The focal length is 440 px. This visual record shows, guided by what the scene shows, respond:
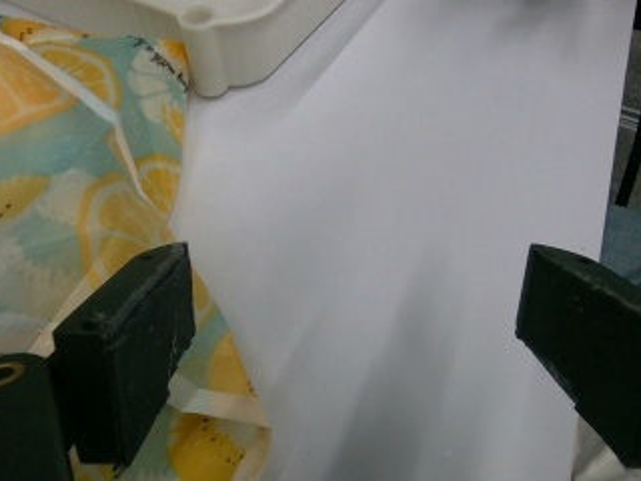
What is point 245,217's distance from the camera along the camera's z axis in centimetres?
17.2

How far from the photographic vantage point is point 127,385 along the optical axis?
0.067 m

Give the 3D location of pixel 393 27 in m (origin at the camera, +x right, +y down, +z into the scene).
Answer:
(0.042, -0.122, 0.248)

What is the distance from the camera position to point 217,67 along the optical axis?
194 mm

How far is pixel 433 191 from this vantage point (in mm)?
184

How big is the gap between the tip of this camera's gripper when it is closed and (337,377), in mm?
46

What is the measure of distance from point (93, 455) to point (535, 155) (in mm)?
201

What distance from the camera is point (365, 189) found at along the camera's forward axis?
0.600 ft

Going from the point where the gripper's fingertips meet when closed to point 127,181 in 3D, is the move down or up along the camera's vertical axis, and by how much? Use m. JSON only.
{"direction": "up", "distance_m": 0.025}

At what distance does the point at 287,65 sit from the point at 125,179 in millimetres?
128

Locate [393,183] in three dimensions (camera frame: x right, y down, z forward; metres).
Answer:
(0.031, -0.024, 0.185)

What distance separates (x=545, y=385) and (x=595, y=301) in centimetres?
8.0

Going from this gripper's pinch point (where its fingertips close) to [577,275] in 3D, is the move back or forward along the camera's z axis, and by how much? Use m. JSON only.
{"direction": "back", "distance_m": 0.033}

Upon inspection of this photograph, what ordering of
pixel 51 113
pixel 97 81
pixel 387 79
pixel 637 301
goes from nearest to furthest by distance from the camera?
pixel 637 301
pixel 51 113
pixel 97 81
pixel 387 79

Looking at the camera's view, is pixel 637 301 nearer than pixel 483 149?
Yes

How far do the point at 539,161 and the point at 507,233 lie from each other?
47 mm

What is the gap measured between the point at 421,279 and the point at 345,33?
6.12 inches

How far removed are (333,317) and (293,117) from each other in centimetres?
10.2

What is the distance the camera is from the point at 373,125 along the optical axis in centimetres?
20.4

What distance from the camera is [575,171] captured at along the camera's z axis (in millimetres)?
193

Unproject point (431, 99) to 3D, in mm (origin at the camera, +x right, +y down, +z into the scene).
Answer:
(55, -70, 216)

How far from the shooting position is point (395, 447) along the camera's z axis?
130 millimetres

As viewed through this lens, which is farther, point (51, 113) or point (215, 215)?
point (215, 215)

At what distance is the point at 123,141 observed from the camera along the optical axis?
0.462ft

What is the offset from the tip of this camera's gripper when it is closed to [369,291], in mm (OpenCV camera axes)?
(9, 11, 44)

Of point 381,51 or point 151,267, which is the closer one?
point 151,267

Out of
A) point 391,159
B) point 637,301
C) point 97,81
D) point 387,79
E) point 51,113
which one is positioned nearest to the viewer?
point 637,301
